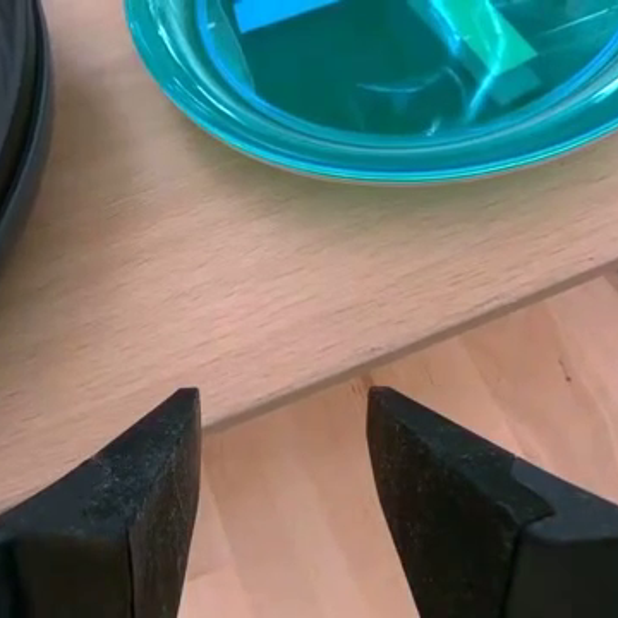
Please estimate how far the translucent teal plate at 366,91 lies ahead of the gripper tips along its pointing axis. approximately 6.3 centimetres
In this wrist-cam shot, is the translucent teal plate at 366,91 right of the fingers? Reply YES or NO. YES
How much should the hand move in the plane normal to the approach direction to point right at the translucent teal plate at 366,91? 2.4 centimetres right and 5.9 centimetres up
